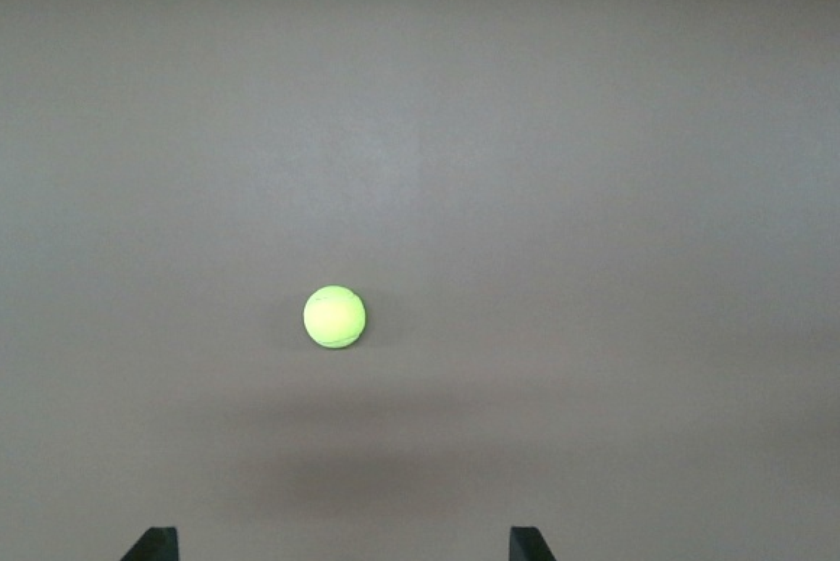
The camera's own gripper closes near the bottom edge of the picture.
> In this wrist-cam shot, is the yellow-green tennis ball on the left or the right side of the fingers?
Left
